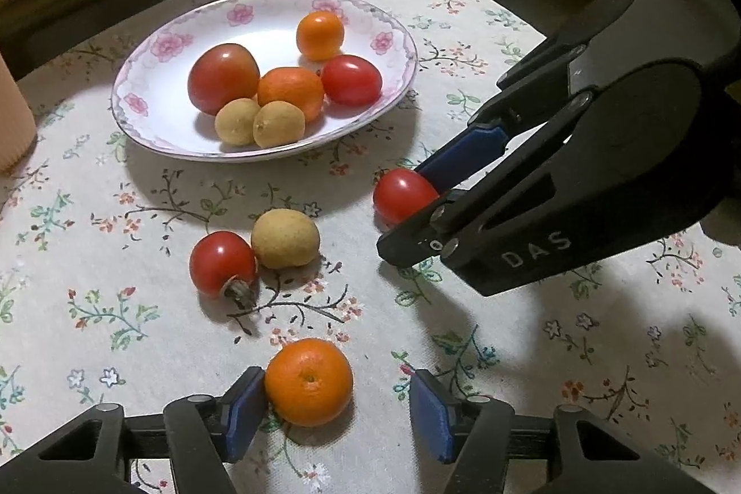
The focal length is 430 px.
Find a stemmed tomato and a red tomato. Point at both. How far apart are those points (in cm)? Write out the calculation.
Stemmed tomato: at (222, 263), depth ~ 16.3 cm
Red tomato: at (404, 195), depth ~ 18.2 cm
Difference across the image ~ 8.0 cm
Depth difference = 18.2 - 16.3 = 1.9 cm
Distance = sqrt(difference across the image**2 + depth difference**2) = sqrt(8.0**2 + 1.9**2) = 8.2 cm
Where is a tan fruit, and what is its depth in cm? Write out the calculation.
Pixel: (285, 238)
Opposite edges: (250, 245), (318, 231)
Size in pixels = sqrt((318 - 250)**2 + (245 - 231)**2) = 69 px
Real size ~ 2.9 cm
Distance from the camera = focal length * real size / size in pixels = 430 * 2.9 / 69 = 18.1 cm
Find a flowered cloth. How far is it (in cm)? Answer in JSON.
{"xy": [30, 263], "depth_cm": 18.7}
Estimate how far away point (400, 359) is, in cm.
16.9
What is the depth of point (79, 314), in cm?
17.4
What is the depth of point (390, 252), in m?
0.18
